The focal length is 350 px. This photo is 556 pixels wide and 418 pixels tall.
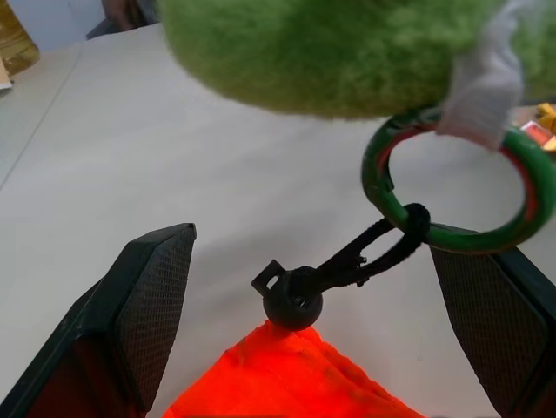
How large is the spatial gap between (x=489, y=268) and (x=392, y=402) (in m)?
0.06

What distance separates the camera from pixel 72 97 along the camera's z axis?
37.3cm

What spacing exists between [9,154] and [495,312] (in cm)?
37.8

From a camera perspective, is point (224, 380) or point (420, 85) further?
point (224, 380)

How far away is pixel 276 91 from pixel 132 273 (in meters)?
0.04

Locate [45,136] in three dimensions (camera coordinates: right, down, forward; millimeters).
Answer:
(-218, -68, 318)

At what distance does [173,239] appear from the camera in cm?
8.5

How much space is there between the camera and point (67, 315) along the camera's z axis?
0.06 meters

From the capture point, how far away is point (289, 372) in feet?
0.38

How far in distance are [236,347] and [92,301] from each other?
0.07 m

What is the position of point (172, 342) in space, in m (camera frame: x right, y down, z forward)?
(-0.025, 0.032, 0.081)

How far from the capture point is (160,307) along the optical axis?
0.07 meters

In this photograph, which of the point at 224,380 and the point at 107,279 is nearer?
the point at 107,279

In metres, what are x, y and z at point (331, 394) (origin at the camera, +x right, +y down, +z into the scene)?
(0.018, 0.061, 0.111)

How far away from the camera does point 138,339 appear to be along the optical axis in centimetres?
6.5

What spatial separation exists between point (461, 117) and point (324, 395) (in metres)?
0.10

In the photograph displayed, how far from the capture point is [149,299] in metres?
0.07

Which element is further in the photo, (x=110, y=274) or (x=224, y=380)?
(x=224, y=380)

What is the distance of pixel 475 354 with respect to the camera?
0.07 metres

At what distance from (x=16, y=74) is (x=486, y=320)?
0.59 meters

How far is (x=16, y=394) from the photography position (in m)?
0.05
